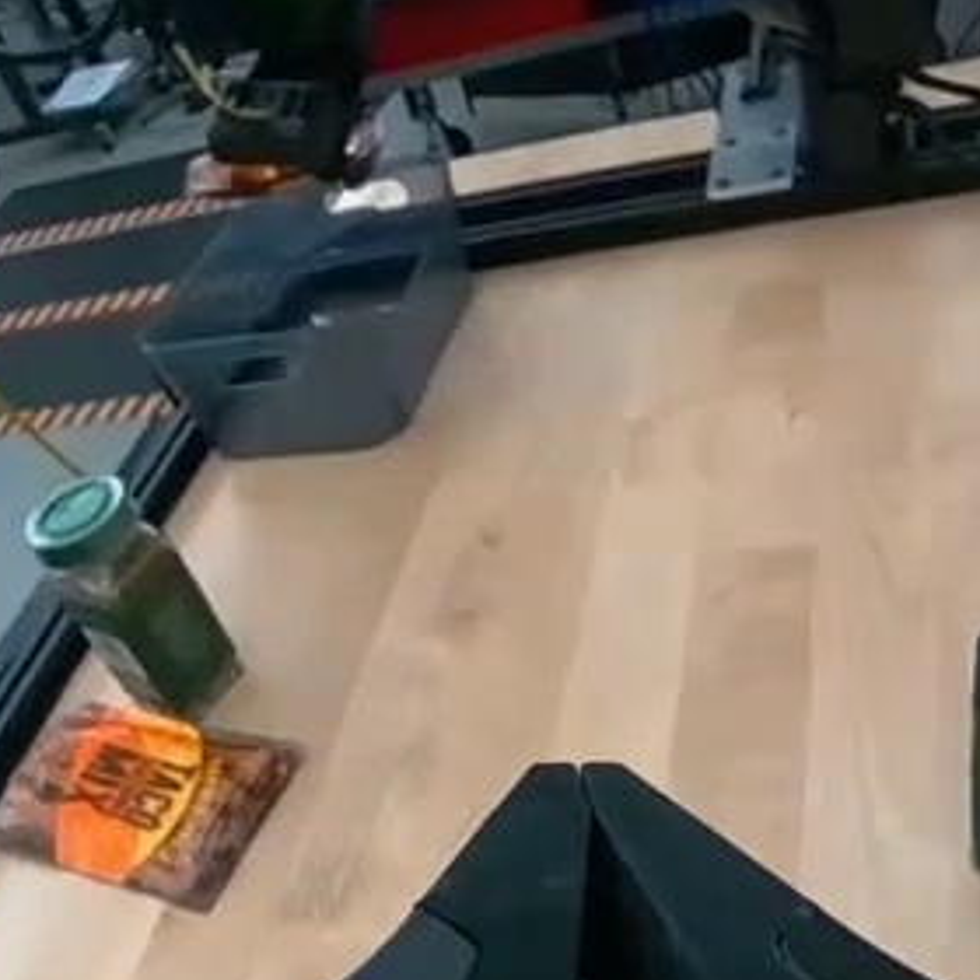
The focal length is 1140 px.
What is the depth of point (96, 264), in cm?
340.2
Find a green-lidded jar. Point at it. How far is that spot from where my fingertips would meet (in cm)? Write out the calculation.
Where the fingertips would meet: at (570, 832), depth ~ 11.0 cm
Green-lidded jar: at (124, 582), depth ~ 46.1 cm
Ahead = object depth - fingertip depth = 46.1 - 11.0 = 35.1 cm
Right of the fingertips ~ -14.8 cm
Down from the fingertips ~ -4.0 cm
Straight-line distance = sqrt(ahead**2 + right**2 + down**2) = sqrt(35.1**2 + (-14.8)**2 + (-4.0)**2) = 38.3 cm
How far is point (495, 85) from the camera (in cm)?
318.7
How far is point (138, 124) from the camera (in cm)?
432.4
